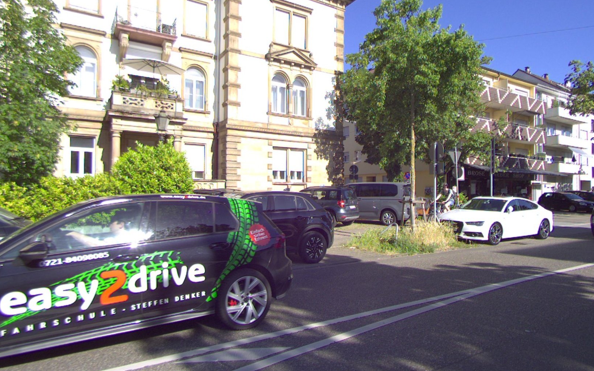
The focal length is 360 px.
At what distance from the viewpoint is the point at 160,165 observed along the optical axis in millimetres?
11016

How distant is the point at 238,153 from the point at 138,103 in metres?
5.23

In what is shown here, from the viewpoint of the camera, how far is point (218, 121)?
18.9m

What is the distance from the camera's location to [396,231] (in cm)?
999

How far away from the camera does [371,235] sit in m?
10.2

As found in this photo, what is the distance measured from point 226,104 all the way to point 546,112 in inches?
1366

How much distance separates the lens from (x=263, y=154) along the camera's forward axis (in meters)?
19.4

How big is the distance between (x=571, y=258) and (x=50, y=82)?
1458 centimetres

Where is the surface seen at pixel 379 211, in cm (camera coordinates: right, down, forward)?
(372, 115, 1642)

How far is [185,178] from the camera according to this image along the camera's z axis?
11284 mm

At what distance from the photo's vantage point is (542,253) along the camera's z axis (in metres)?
8.68

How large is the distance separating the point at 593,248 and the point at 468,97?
4.84 m

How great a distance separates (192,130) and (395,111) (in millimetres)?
11372

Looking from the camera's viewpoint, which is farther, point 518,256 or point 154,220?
point 518,256

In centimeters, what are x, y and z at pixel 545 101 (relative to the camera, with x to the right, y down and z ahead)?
(2609, -855, 3852)

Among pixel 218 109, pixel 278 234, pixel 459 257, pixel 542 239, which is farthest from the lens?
pixel 218 109

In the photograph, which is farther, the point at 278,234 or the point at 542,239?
the point at 542,239

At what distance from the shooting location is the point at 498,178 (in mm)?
38688

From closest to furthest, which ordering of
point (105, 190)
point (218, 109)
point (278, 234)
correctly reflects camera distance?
point (278, 234) < point (105, 190) < point (218, 109)

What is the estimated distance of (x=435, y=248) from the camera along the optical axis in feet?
31.3

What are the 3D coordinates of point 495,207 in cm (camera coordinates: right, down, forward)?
(624, 68, 1154)

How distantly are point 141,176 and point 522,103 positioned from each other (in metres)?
34.9
